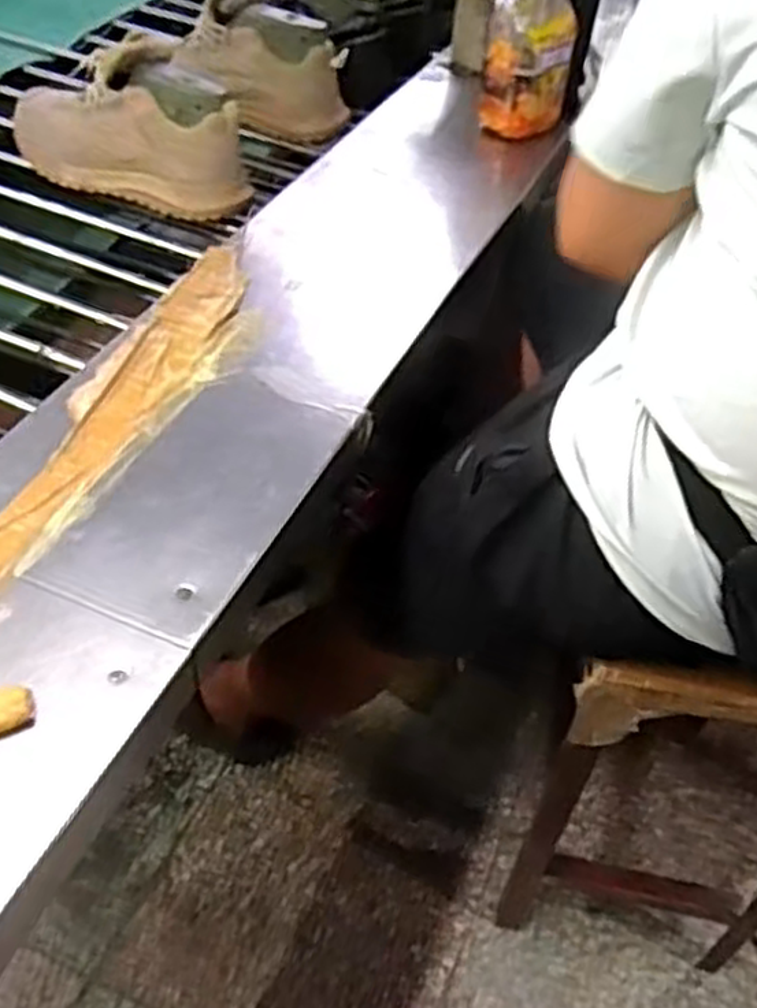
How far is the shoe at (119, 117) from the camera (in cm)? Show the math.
Edges: (13, 128), (239, 128)
Physical size across the view ≈ 25.1 cm
Apparent size = 239 - 13 = 226 px
Focal length ≈ 940 px
Depth = focal length * physical size / apparent size = 940 * 25.1 / 226 = 104.4 cm
